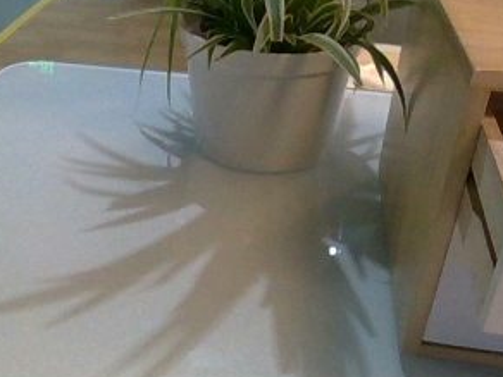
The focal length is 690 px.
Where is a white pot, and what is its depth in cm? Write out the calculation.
Location: (267, 97)
Endpoints: (189, 96), (335, 121)
Apparent size = √((335 - 189)² + (121 - 96)²) = 148 px
True size ≈ 14.4 cm
Distance from the camera = focal length × true size / apparent size = 690 × 14.4 / 148 = 67.1 cm
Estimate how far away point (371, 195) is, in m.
0.655
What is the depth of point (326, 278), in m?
0.547
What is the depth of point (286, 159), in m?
0.671
